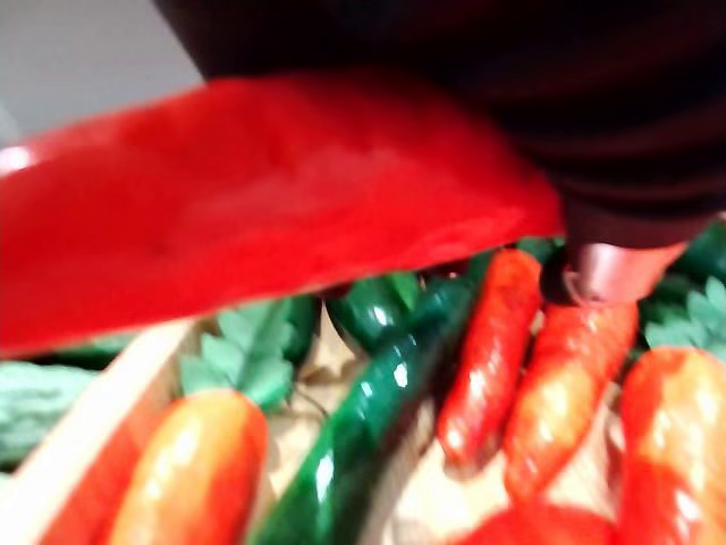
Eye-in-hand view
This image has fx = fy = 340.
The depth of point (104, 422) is 2.8 inches.
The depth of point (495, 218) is 2.7 inches.
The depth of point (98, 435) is 2.7 inches.
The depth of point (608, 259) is 2.7 inches.
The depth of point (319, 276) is 2.7 inches.
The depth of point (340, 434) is 3.6 inches.
